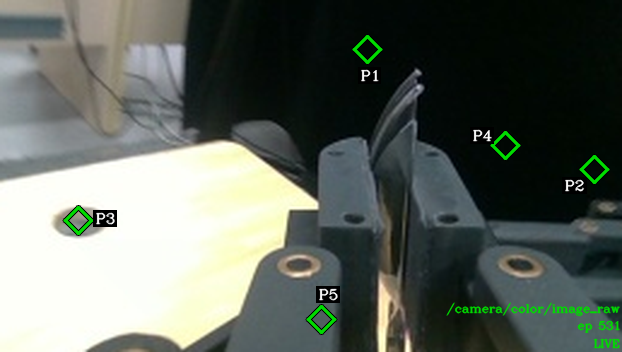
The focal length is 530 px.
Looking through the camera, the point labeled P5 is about 6.1 centimetres away.
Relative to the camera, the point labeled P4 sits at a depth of 118.1 centimetres.
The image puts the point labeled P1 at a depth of 138.5 centimetres.
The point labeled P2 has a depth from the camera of 106.5 centimetres.
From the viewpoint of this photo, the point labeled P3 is 49.0 centimetres away.
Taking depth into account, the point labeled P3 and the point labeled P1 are 104.0 centimetres apart.
